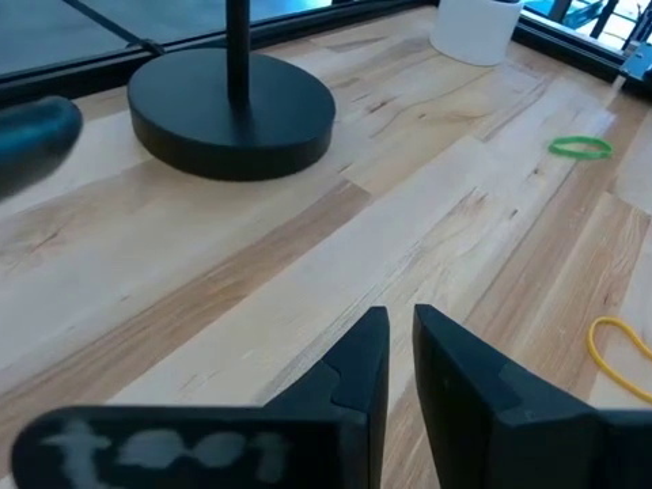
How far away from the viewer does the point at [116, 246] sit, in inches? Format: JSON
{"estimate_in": 10.2}
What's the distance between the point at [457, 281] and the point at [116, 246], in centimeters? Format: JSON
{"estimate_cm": 20.4}
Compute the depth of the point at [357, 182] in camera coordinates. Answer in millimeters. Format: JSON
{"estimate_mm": 333}
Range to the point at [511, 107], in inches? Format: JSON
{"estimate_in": 18.5}
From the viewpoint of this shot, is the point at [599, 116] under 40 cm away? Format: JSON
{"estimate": false}
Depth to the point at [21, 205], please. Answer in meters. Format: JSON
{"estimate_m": 0.270}
